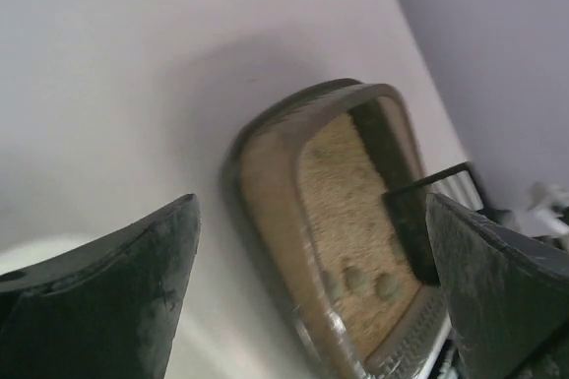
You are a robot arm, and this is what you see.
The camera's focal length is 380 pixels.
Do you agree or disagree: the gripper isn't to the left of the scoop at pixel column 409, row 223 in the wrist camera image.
Disagree
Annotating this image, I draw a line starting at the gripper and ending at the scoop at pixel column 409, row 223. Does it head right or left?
Right
